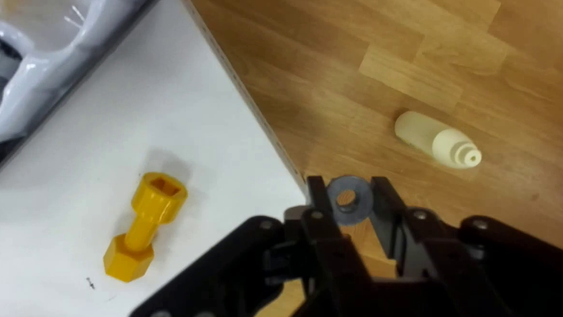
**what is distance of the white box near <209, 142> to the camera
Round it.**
23 cm

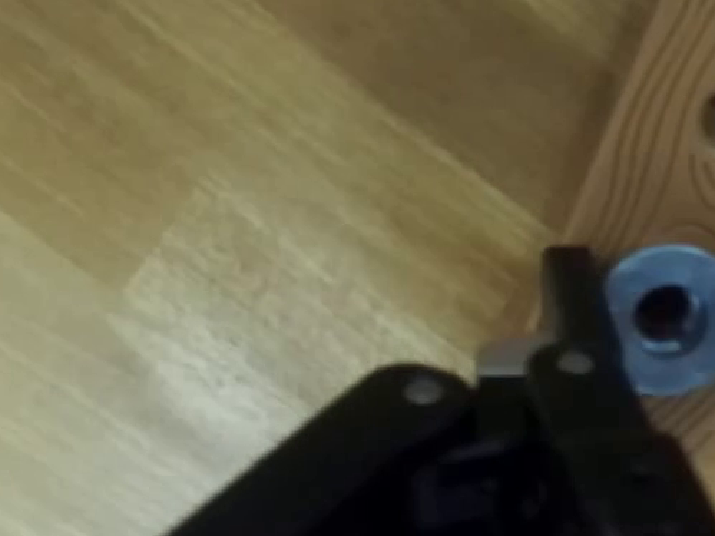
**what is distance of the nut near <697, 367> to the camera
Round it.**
17 cm

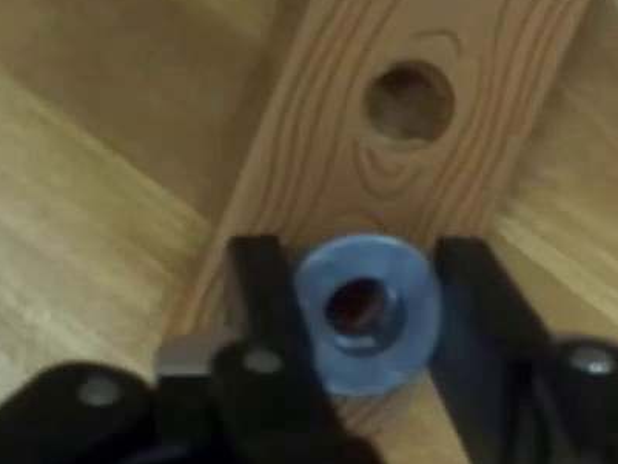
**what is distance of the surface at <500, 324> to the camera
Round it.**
15 cm

